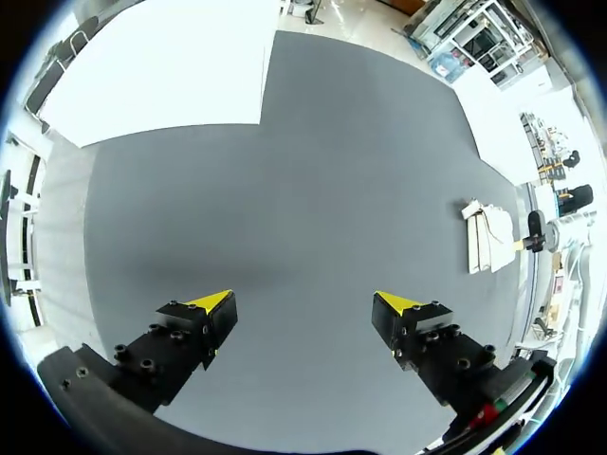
- How much distance separates the camera from the spot at pixel (301, 84)? Tell me briefly.
- 0.283 metres, roughly.
- How much distance separates the camera from the spot at pixel (425, 227)? Tell me briefly.
- 0.296 metres, roughly.
- How much distance separates the camera from the spot at pixel (365, 59)? Tell me briefly.
- 0.337 metres, roughly.
- How much distance separates the camera from the spot at pixel (171, 217)? Tell me briefly.
- 0.218 metres, roughly.
- How much distance separates the camera from the spot at pixel (359, 176)? Tell me briefly.
- 0.280 metres, roughly.
- How much distance separates the camera from the spot at pixel (216, 144)? Tell me briefly.
- 0.241 metres, roughly.
